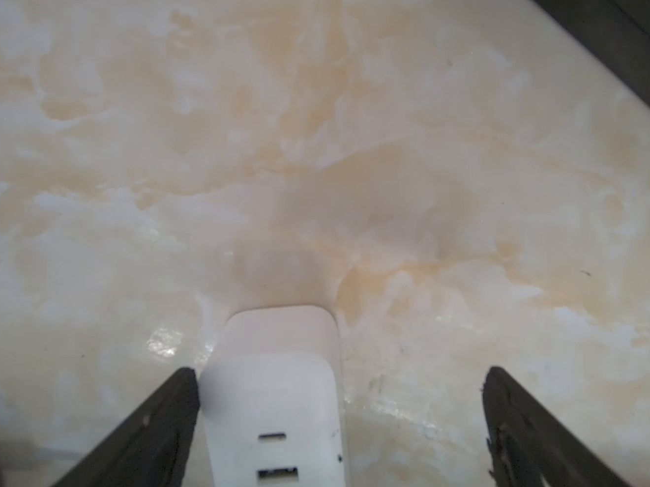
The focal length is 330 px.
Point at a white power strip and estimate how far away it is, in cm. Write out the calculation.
Position in the image: (269, 381)
Edge pixels: (201, 413), (341, 403)
Span in the image = sqrt((341 - 201)^2 + (413 - 403)^2) = 140 px
True span ≈ 3.9 cm
Distance = focal length * true span / span in the image = 330 * 3.9 / 140 = 9.2 cm
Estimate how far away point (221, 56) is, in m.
0.10
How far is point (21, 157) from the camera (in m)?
0.10
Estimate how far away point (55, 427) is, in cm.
12.3
